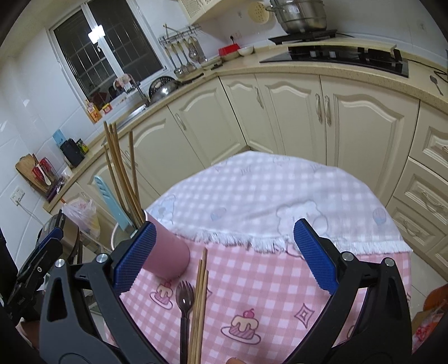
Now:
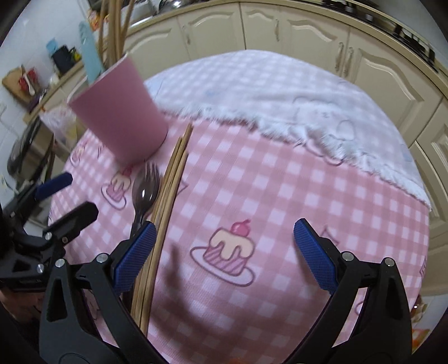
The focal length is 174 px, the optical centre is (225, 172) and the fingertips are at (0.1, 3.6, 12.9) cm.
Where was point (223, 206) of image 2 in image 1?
[236, 302]
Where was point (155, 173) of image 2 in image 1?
[189, 287]
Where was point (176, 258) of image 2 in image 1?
[212, 334]
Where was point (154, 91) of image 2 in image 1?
[169, 213]
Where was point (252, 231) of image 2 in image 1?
[255, 314]
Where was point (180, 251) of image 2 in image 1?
[215, 330]
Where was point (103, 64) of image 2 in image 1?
[128, 215]
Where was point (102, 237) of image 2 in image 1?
[158, 326]
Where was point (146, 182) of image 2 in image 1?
[184, 292]
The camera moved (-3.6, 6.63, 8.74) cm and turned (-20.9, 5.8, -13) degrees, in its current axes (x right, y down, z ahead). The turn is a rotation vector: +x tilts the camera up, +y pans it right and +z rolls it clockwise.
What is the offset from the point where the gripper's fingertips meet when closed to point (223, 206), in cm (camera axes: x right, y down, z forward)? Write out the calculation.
Same point in image 1: (236, 302)
Lens distortion: too large to triangulate
Depth by eye ≈ 14.5 cm
Right of the camera = (x - centre x) × depth / focal length = (223 - 225) × 14.5 / 174 = -0.2 cm
Down from the camera = (y - centre y) × depth / focal length = (206 - 172) × 14.5 / 174 = 2.8 cm
Offset = (right, down, depth) - fingertips = (-0.2, 2.8, 14.5) - (0.1, 3.6, 12.9) = (-0.3, -0.8, 1.6) cm
Would the fingertips close on that exact spot? no
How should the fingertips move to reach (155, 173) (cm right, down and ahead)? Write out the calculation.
Same point in image 1: (189, 287)
Lens distortion: too large to triangulate
Depth by eye ≈ 16.2 cm
Right of the camera ≈ -6.9 cm
Down from the camera ≈ 0.1 cm
Offset = (right, down, depth) - fingertips = (-6.9, 0.1, 16.2) - (0.1, 3.6, 12.9) = (-7.0, -3.5, 3.3) cm
Would the fingertips close on that exact spot? no
